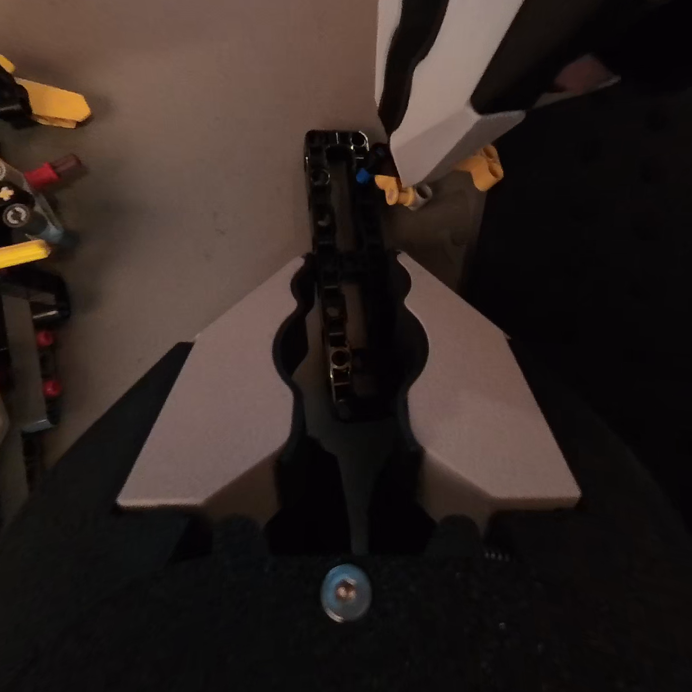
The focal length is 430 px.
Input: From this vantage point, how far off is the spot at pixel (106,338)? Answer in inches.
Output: 5.8
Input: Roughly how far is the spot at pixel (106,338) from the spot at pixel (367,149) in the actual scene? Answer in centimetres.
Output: 11.3
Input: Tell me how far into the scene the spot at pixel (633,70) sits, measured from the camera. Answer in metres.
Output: 0.071
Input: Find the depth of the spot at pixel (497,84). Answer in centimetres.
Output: 7.0
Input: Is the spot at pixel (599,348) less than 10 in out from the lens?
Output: Yes.
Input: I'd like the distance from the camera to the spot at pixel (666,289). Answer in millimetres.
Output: 138
